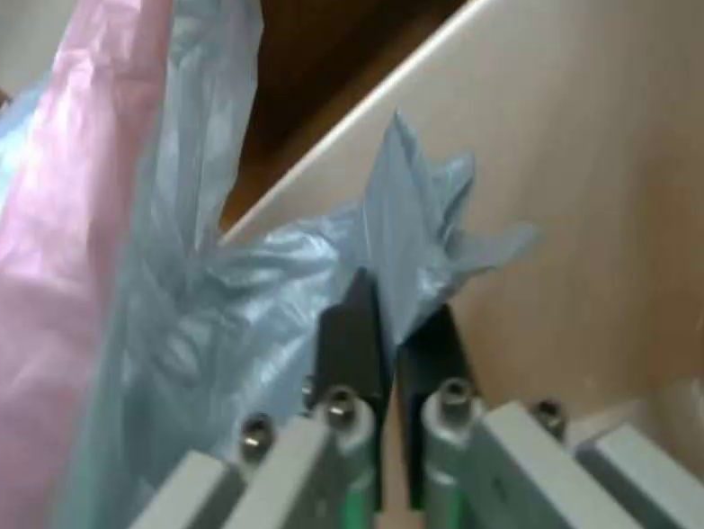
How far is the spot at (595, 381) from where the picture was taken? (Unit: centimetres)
About 32.1 centimetres.

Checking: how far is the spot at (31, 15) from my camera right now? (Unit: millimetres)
About 373 millimetres.

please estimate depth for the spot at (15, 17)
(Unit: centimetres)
About 37.3 centimetres.

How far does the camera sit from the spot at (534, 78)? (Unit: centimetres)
About 21.6 centimetres.

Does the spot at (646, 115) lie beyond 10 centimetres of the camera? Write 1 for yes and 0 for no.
1

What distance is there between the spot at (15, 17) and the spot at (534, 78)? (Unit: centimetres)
About 42.8 centimetres.

